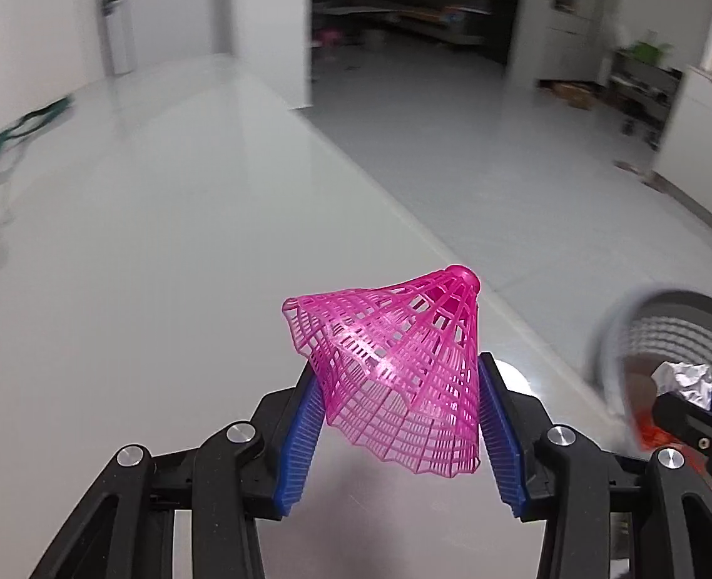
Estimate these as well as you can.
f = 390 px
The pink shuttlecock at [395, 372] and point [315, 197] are 0.25 metres apart.
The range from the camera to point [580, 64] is 2.88 metres.
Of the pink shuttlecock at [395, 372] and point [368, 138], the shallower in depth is the pink shuttlecock at [395, 372].
